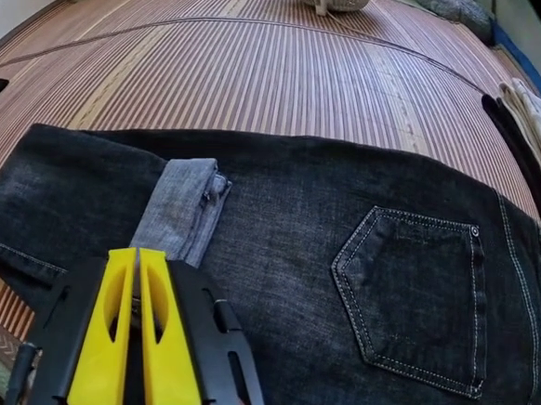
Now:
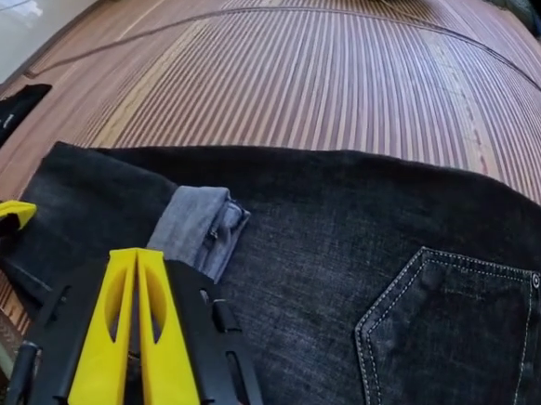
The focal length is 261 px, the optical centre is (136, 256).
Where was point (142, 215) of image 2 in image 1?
[134, 185]
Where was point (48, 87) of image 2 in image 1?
[6, 83]
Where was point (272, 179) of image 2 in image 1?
[246, 158]
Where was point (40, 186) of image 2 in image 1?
[20, 165]
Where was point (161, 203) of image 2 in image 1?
[153, 175]
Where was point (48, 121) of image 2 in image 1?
[10, 113]
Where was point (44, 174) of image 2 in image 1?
[23, 154]
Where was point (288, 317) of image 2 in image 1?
[275, 263]
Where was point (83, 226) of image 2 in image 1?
[69, 202]
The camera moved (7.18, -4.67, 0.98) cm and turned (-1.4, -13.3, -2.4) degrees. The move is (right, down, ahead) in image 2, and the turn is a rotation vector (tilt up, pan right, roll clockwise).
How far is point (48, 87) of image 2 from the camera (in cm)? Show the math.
In image 1: (6, 83)
Lens distortion: too large to triangulate
Depth by eye ≈ 93.4 cm
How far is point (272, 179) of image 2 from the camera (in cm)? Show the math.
In image 1: (246, 158)
Lens distortion: too large to triangulate
Depth by eye ≈ 27.0 cm
